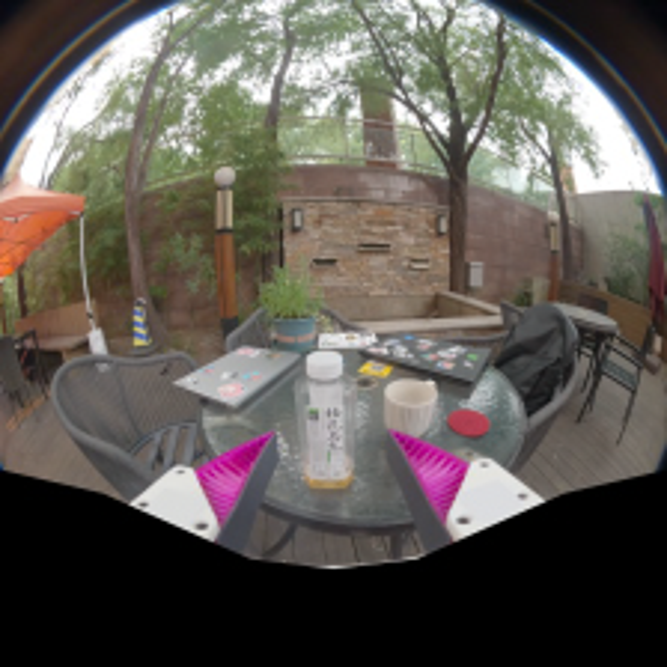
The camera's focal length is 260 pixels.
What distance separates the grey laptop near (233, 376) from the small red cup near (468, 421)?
about 62 cm
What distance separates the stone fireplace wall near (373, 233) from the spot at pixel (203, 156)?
about 248 cm
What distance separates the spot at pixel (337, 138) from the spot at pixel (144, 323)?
about 342 cm
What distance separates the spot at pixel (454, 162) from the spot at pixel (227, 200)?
about 310 cm
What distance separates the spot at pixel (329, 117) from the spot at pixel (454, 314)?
about 330 cm
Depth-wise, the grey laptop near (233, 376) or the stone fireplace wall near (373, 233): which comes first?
the grey laptop
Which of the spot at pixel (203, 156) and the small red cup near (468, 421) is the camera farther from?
the spot at pixel (203, 156)
